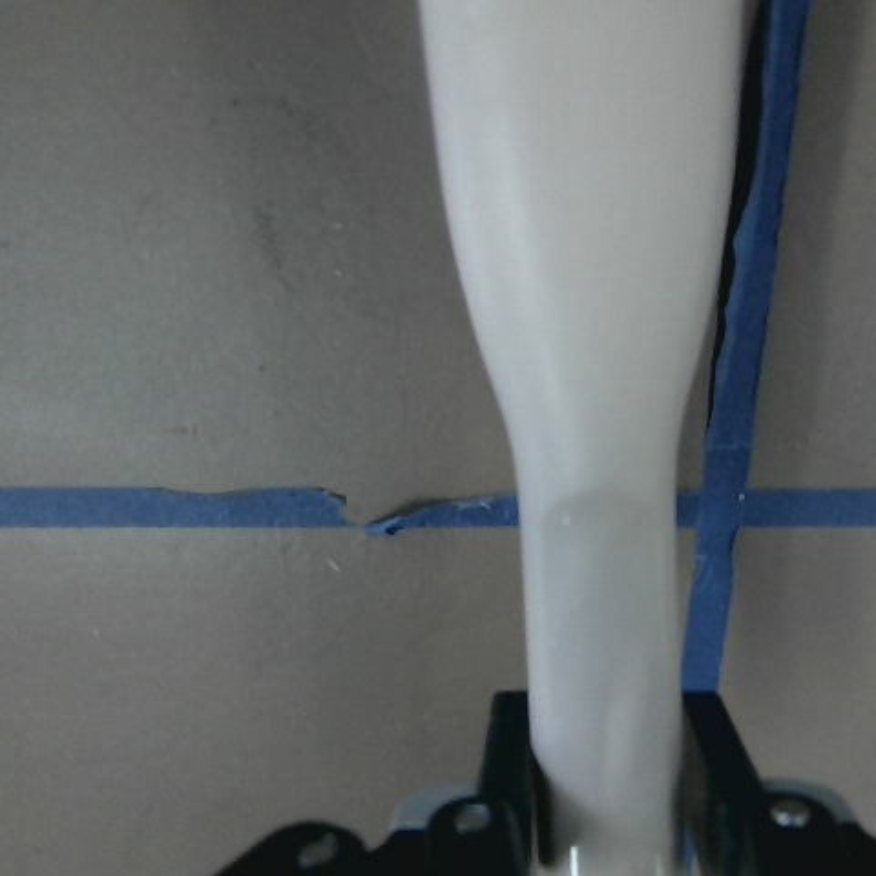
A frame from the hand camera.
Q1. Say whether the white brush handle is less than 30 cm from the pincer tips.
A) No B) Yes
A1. B

